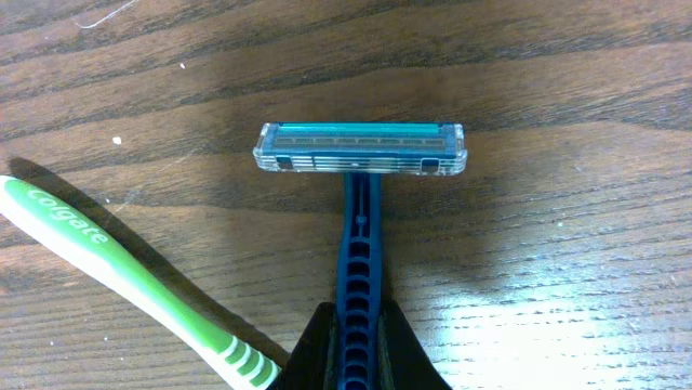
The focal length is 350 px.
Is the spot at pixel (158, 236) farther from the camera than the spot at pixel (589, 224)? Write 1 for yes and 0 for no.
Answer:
1
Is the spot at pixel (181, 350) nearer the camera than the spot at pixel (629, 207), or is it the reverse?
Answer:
The spot at pixel (629, 207) is in front.
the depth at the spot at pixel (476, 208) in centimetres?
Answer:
Roughly 8.9 centimetres from the viewpoint.
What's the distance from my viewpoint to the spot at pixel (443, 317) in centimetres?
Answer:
The spot at pixel (443, 317) sits about 9.7 centimetres away.
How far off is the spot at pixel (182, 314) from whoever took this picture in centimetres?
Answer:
I'd estimate 10.4 centimetres.
